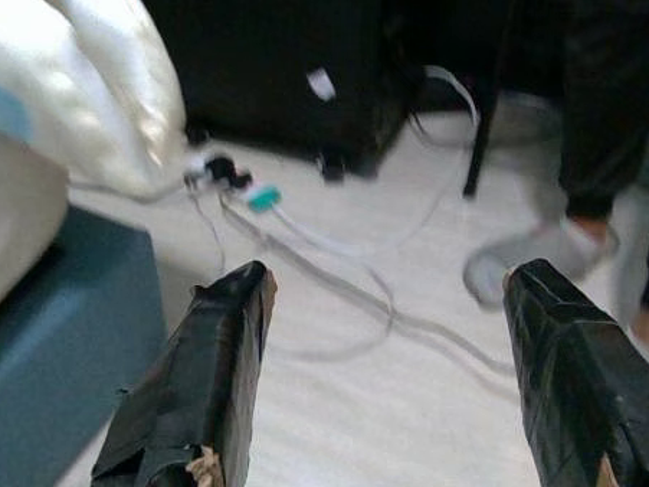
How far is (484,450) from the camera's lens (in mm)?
681

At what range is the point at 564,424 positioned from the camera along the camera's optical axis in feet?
0.255

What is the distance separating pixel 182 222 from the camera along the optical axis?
0.971m

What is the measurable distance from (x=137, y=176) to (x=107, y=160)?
0.096 feet

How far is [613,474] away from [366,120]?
0.926 metres

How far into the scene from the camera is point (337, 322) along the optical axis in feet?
2.709

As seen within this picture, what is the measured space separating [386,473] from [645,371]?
2.081 feet

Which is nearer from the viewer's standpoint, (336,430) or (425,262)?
(336,430)

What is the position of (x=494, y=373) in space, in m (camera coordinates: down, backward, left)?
(0.167, -0.761, -0.219)

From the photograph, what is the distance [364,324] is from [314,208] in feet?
0.847

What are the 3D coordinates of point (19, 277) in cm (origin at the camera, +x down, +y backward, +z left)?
(2.8, -50.6, 26.1)

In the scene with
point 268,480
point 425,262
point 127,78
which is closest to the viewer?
point 127,78

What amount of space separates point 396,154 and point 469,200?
182 mm

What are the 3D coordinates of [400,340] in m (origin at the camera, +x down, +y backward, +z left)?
(0.130, -0.803, -0.104)

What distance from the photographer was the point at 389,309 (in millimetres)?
843

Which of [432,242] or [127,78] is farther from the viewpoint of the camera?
[432,242]

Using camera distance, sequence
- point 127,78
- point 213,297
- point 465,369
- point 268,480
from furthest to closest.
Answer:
point 465,369 > point 268,480 > point 127,78 > point 213,297

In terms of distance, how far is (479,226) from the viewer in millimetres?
963

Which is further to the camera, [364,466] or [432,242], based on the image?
[432,242]

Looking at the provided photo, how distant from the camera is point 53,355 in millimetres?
550

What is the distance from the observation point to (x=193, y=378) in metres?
0.073

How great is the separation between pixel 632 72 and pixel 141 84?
0.554 meters

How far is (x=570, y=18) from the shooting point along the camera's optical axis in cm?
69.4
